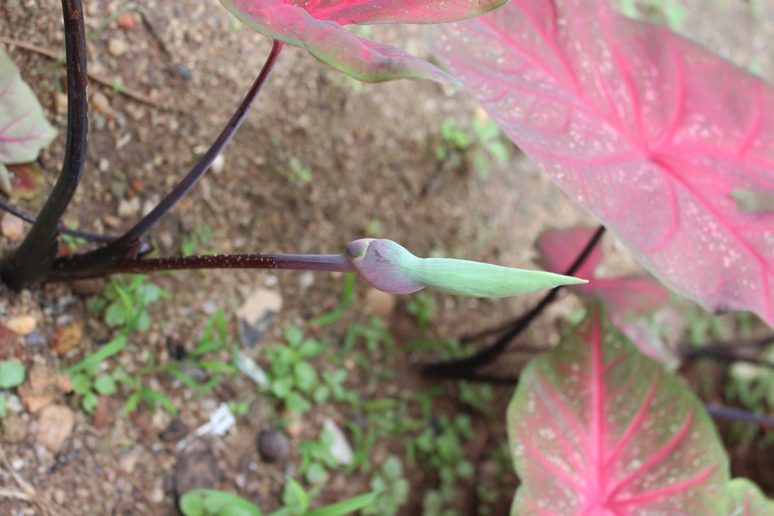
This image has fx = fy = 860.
the stone located at (258, 315) vs the weed seedling located at (472, 144), which is further away

The weed seedling

how far is the small pebble located at (54, 426) from the purple stem located at (239, 261) in real life

13.7 centimetres

Guess how far point (664, 154) is from the lens.

42.3 centimetres

Tell me the distance between the camera and the small pebble located at (54, 426).

39.5 centimetres

Which is nearer in depth, point (379, 411) or the purple stem located at (239, 261)?

The purple stem located at (239, 261)

Is point (709, 262) out past 90 centimetres from the camera?

No

